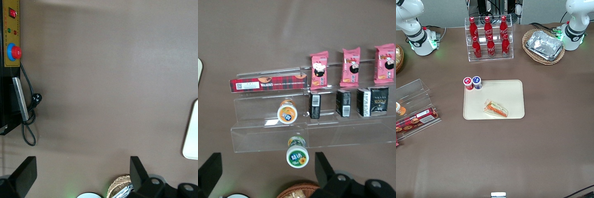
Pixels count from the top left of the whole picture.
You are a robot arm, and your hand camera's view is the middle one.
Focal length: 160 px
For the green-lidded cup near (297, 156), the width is 5.1 cm.
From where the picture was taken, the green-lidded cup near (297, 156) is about 39.0 cm away.
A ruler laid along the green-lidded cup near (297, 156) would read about 9.0 cm.
